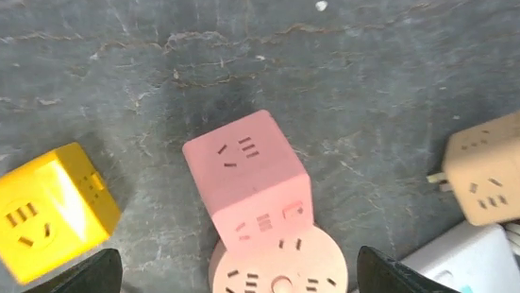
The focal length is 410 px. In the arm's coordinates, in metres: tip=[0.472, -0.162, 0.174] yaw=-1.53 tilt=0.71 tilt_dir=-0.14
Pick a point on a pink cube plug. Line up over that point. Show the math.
Pink cube plug: at (246, 167)
Where the gripper would land: (217, 216)
Offset right in the picture ≈ 0.018 m
Offset up in the picture ≈ 0.025 m
Picture right, in the arm's axes = (cos(yaw), sin(yaw)) = (cos(-1.53), sin(-1.53)) = (0.041, -0.999)
Picture up, in the arm's axes = (-sin(yaw), cos(yaw)) = (0.999, 0.041)
Move = offset right × picture right + offset up × picture up = 0.018 × (0.041, -0.999) + 0.025 × (0.999, 0.041) = (0.026, -0.017) m
Goal = tip + move = (0.472, -0.162) + (0.026, -0.017) = (0.498, -0.179) m
Distance to move = √(0.026² + (-0.017)²) = 0.031 m
Lined up before moving (within 0.02 m)? 0.031 ≥ 0.02, so no
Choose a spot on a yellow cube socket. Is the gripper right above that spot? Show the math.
Yellow cube socket: at (43, 213)
Where the gripper would land: (217, 216)
Offset right in the picture ≈ -0.096 m
Offset up in the picture ≈ 0.002 m
Picture right, in the arm's axes = (cos(yaw), sin(yaw)) = (cos(-1.53), sin(-1.53)) = (0.041, -0.999)
Picture up, in the arm's axes = (-sin(yaw), cos(yaw)) = (0.999, 0.041)
Move = offset right × picture right + offset up × picture up = -0.096 × (0.041, -0.999) + 0.002 × (0.999, 0.041) = (-0.002, 0.096) m
Goal = tip + move = (0.472, -0.162) + (-0.002, 0.096) = (0.470, -0.066) m
Distance to move = √((-0.002)² + 0.096²) = 0.096 m
Lined up (within 0.02 m)? 0.096 ≥ 0.02, so no
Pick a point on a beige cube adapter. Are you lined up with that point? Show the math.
Beige cube adapter: at (502, 170)
Where the gripper would land: (217, 216)
Offset right in the picture ≈ 0.187 m
Offset up in the picture ≈ 0.019 m
Picture right, in the arm's axes = (cos(yaw), sin(yaw)) = (cos(-1.53), sin(-1.53)) = (0.041, -0.999)
Picture up, in the arm's axes = (-sin(yaw), cos(yaw)) = (0.999, 0.041)
Move = offset right × picture right + offset up × picture up = 0.187 × (0.041, -0.999) + 0.019 × (0.999, 0.041) = (0.027, -0.186) m
Goal = tip + move = (0.472, -0.162) + (0.027, -0.186) = (0.499, -0.348) m
Distance to move = √(0.027² + (-0.186)²) = 0.188 m
Lined up (within 0.02 m)? 0.188 ≥ 0.02, so no
